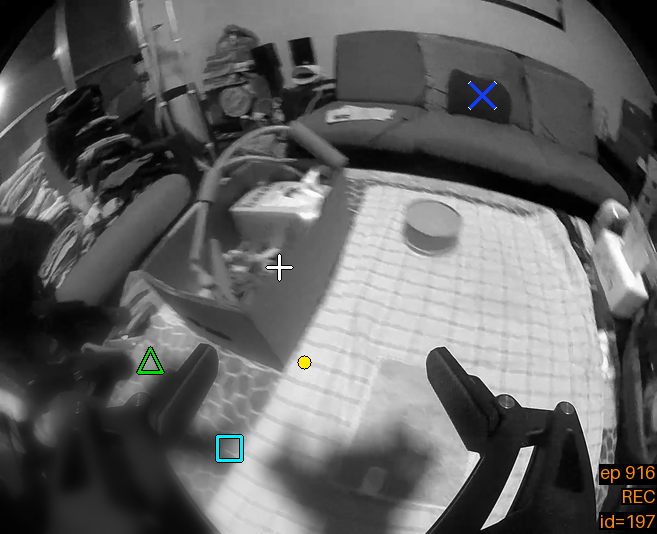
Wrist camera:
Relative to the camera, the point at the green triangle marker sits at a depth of 0.342 meters.
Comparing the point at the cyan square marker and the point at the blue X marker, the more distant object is the point at the blue X marker.
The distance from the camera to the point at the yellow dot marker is 0.317 meters.
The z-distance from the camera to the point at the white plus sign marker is 0.234 meters.
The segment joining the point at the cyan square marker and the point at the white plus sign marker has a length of 0.239 meters.
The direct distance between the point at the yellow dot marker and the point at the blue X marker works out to 1.455 meters.
